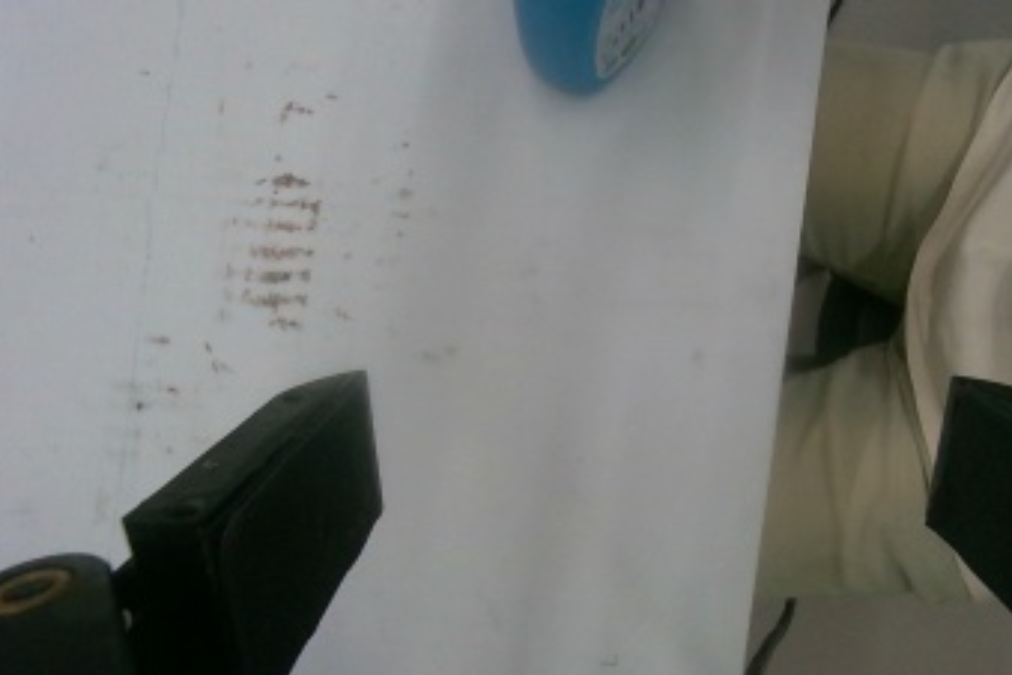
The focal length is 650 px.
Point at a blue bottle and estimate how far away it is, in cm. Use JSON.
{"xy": [586, 37], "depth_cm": 24.4}
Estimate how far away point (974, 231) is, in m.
0.373
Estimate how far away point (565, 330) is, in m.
0.300
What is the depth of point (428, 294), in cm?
30.0
